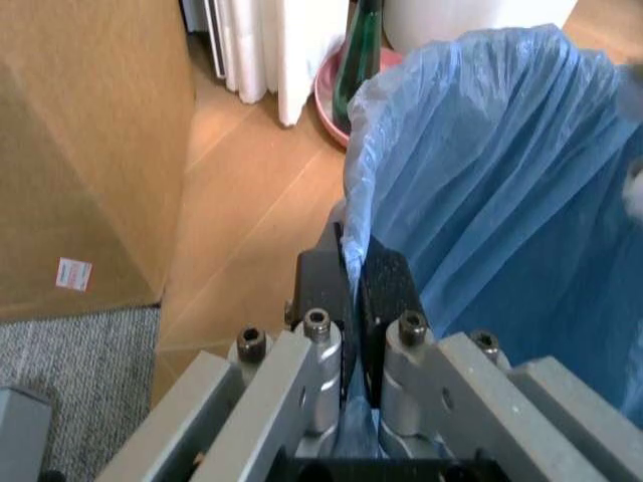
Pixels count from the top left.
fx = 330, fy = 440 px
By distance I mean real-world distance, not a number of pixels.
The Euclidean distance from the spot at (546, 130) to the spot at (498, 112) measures 3.6 centimetres.
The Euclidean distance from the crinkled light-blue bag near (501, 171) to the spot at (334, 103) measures 37.7 centimetres.
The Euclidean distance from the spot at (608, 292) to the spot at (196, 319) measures 40.1 centimetres.
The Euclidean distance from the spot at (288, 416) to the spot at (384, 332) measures 3.3 centimetres.
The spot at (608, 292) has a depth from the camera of 20.0 centimetres.
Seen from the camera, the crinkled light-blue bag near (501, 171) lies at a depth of 19.2 centimetres.
